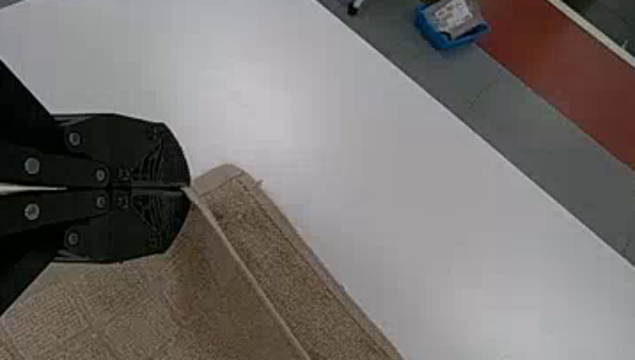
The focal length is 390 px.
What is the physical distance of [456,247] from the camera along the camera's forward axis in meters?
0.294

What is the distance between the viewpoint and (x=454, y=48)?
5.862 feet

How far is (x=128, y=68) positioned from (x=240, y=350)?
21.4 centimetres

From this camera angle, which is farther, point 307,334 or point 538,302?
point 538,302

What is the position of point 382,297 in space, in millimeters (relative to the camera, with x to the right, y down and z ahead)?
(44, 79, 258)

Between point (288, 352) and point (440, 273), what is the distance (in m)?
0.127

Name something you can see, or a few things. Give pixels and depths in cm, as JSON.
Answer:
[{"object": "towel", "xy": [137, 330], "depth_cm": 20.6}]

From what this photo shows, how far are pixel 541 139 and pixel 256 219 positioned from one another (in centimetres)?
175.3

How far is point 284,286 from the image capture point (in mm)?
241

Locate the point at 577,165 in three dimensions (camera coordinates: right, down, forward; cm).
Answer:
(113.1, -6.2, 165.6)

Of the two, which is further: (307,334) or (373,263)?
(373,263)

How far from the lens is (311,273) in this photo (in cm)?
25.0

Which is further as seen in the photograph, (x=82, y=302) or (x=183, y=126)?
(x=183, y=126)

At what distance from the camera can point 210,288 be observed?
0.734 feet

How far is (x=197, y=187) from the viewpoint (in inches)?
10.05

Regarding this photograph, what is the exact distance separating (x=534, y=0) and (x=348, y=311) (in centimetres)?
262.7

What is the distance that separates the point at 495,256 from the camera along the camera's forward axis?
0.301m

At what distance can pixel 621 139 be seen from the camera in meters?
1.854
